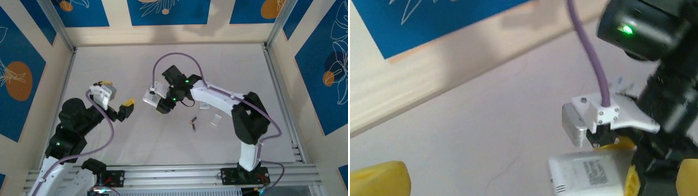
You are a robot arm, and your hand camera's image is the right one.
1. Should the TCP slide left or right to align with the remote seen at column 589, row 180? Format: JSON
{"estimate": "right"}
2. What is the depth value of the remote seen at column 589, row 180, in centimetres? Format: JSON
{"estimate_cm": 27.1}
